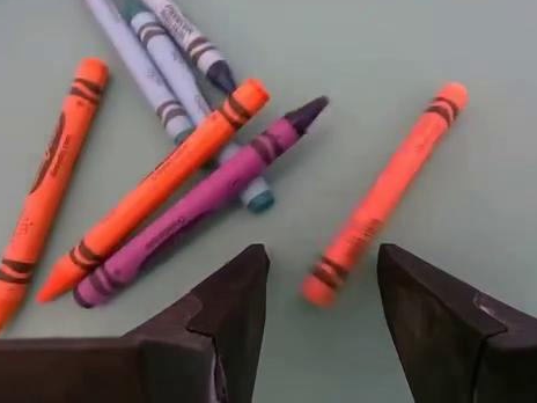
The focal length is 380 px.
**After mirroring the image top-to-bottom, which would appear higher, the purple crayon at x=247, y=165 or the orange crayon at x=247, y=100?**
the purple crayon

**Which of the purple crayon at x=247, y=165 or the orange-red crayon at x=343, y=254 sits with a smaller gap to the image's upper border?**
the purple crayon

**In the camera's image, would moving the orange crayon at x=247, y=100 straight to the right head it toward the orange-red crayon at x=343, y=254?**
yes

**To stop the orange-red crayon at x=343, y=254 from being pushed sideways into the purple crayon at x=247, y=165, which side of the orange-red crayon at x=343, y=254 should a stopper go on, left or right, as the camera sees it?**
left

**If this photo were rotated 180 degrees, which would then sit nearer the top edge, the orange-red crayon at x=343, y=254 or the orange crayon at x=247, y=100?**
the orange-red crayon

